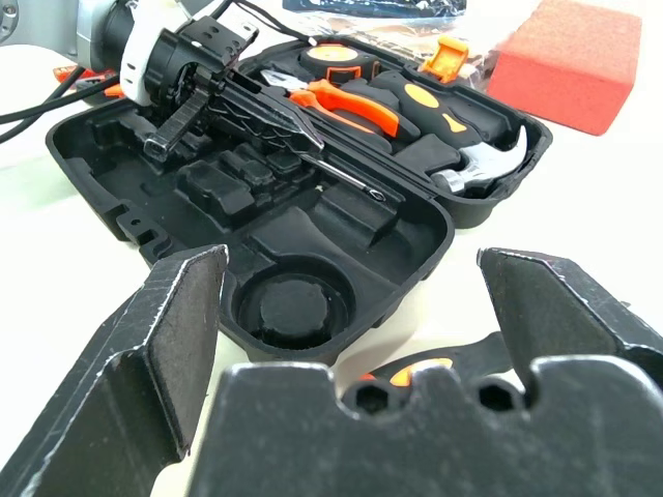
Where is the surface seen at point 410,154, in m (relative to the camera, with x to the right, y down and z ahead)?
(0.058, -0.063, 0.283)

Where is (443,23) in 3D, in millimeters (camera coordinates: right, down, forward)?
(130, -247, 453)

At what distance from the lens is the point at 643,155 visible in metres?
0.35

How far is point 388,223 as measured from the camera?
24.8 centimetres

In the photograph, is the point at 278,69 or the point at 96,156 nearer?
the point at 96,156

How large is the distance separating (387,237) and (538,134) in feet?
0.51

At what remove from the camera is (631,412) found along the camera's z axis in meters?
0.04

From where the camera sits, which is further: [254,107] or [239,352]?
[254,107]

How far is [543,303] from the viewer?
7.6 cm

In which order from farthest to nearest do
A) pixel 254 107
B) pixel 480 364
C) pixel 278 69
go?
pixel 278 69 → pixel 254 107 → pixel 480 364

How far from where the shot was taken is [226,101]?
262 mm

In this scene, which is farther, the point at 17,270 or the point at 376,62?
the point at 376,62

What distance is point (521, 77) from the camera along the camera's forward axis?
0.38 meters

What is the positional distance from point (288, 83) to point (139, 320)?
31.6 centimetres

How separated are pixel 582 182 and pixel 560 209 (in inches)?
1.86

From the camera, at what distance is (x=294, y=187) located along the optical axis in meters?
0.26

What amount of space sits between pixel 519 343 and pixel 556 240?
21.1 cm

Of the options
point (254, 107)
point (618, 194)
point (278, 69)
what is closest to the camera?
point (254, 107)

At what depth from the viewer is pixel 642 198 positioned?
30.5 cm

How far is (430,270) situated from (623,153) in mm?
253

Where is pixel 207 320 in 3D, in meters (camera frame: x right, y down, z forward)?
(-0.024, 0.015, 0.084)

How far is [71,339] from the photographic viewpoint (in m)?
0.20

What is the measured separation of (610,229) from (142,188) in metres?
0.31
